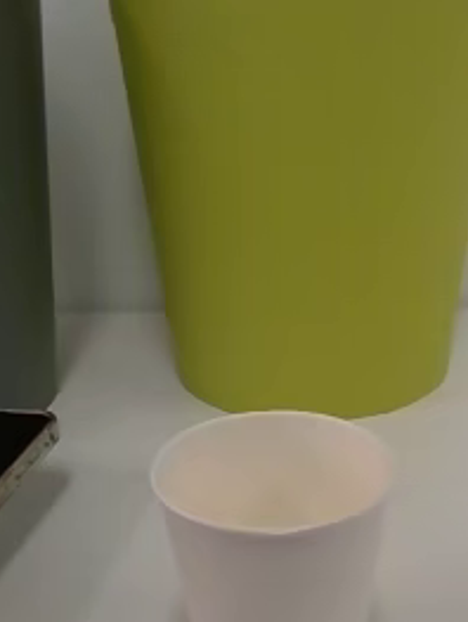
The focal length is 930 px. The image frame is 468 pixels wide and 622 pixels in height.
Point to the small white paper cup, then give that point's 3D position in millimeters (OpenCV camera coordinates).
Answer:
(277,564), at (12, 67, 241)

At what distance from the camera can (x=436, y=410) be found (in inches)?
19.02

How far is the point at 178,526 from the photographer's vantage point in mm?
250

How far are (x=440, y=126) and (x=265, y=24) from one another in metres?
0.09

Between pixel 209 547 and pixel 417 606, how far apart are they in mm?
122

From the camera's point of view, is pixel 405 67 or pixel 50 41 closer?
pixel 405 67

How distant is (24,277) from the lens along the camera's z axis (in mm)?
482

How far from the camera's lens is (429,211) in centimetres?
45.3

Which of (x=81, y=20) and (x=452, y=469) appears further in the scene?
(x=81, y=20)

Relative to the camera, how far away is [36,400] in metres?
0.50

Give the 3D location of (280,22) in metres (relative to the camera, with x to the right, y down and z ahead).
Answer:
(0.019, -0.115, 0.398)

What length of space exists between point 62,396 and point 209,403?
0.09 meters

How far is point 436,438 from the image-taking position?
0.45 meters

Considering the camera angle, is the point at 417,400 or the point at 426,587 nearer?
the point at 426,587

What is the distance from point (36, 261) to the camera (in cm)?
49.1

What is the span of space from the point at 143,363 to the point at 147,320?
72 millimetres

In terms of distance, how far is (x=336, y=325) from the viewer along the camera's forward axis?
0.46 metres

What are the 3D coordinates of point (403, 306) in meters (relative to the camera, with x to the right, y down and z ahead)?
(0.084, -0.001, 0.465)
